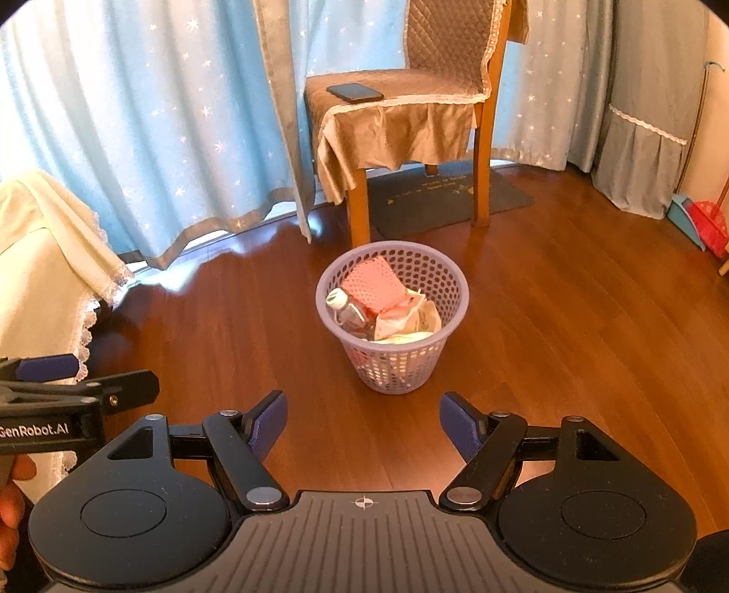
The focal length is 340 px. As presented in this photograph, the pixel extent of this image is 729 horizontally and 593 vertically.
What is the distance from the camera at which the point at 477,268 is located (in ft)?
2.61

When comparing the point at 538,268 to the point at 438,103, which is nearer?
the point at 438,103

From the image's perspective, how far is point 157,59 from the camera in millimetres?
506

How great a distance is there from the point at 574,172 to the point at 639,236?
16.99 inches

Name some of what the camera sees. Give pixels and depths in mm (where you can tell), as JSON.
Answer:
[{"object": "wooden chair", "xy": [410, 105], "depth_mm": 582}, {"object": "clear plastic bottle", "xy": [349, 310]}, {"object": "dark phone", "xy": [356, 91], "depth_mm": 589}, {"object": "dark mat", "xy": [449, 196], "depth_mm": 995}, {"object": "lilac perforated waste basket", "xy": [456, 283], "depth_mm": 531}, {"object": "pink foam net", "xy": [372, 285]}]

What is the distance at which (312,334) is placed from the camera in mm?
719

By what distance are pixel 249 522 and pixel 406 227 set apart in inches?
35.90

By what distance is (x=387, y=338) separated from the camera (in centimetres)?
52.9

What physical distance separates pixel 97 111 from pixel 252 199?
516mm

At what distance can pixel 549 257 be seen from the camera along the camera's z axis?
0.80 m

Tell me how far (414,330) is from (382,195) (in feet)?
2.11

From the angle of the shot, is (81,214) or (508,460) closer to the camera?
(508,460)

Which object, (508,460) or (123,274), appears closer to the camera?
(508,460)

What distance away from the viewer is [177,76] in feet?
1.86

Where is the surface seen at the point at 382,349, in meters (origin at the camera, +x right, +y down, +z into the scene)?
(0.036, 0.053, 0.439)

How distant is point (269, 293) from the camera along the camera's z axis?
81.0 centimetres

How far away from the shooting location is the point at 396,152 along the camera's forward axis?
636 mm

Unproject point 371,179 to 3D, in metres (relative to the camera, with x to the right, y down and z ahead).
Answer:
(0.058, -0.444, 1.102)
